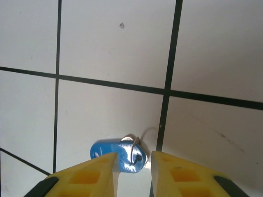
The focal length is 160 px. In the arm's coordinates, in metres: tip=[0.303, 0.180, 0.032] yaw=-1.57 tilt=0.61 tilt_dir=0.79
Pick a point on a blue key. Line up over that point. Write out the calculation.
Blue key: at (107, 148)
Where the gripper would land: (148, 148)
Error right in the image ≈ -0.032 m
Error up in the image ≈ -0.004 m
Image right, in the arm's axes = (cos(yaw), sin(yaw)) = (cos(-1.57), sin(-1.57)) = (0.001, -1.000)
Image up, in the arm's axes = (-sin(yaw), cos(yaw)) = (1.000, 0.001)
Move = error right * image right + error up * image up = -0.032 * (0.001, -1.000) + (-0.004) * (1.000, 0.001) = (-0.004, 0.032) m
New position = tip + move = (0.303, 0.180) + (-0.004, 0.032) = (0.299, 0.212) m
Length of the move = sqrt((-0.004)^2 + 0.032^2) = 0.032 m
Lined up already (within 0.02 m)? 0.032 >= 0.02, so no
